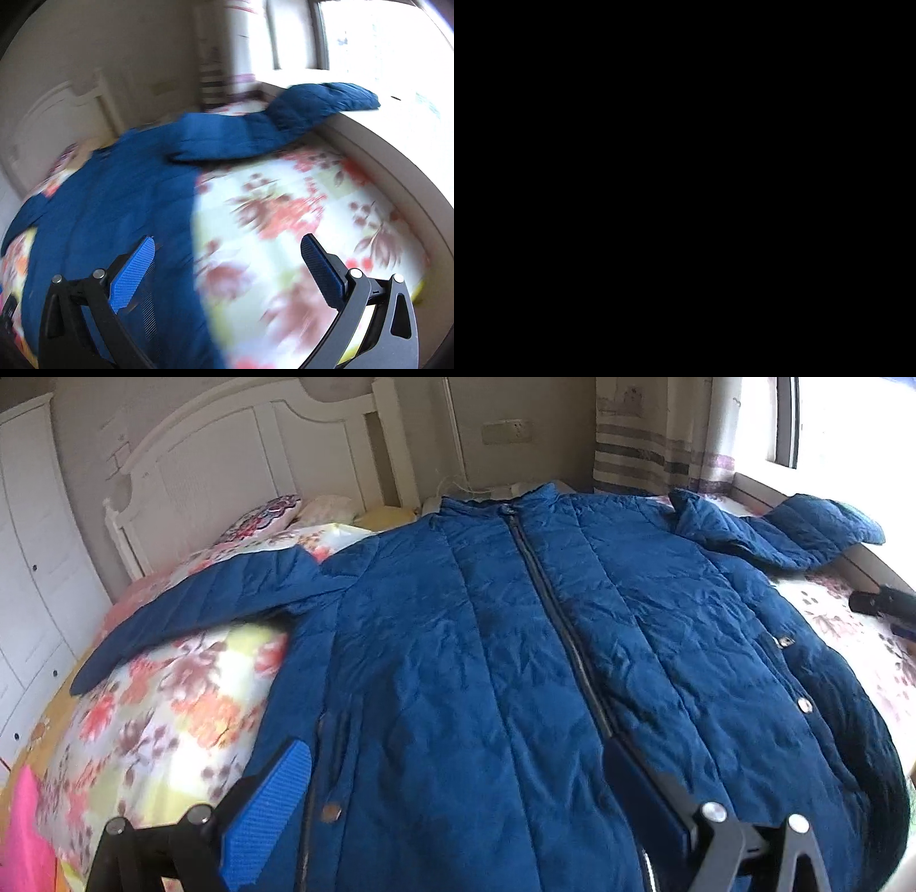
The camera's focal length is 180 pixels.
> How far away from the viewer does the floral bedspread near (284, 213) sit? Report lengths in cm. No need to be exact.
Roughly 21 cm from the viewpoint.
> distance camera the point at (229, 190)
Report lengths in cm. No need to be exact.
25 cm from the camera.
> how much further is the point at (345, 64) than the point at (86, 231) from the cam
Report lengths in cm. No need to be exact.
Depth difference is 33 cm.
> What's the depth to the point at (251, 74)? Report lengths in cm. No need to be exact.
The camera is 45 cm from the point at (251, 74).
> What's the straight distance from the point at (229, 190) over to the floral bedspread near (284, 213)? Report lengths in cm. No need to be exact.
Just about 8 cm.
